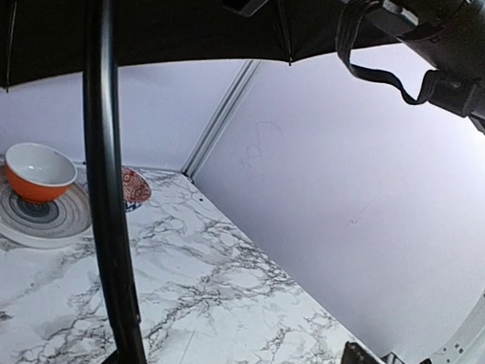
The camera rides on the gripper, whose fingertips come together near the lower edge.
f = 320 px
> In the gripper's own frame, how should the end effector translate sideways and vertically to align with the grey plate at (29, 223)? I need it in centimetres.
Move 28.6 cm left and 10.7 cm down.
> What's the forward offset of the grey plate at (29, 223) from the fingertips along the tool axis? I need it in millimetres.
The grey plate at (29, 223): 269 mm.
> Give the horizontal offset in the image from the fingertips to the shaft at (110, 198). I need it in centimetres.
It comes to 2.9 cm left.
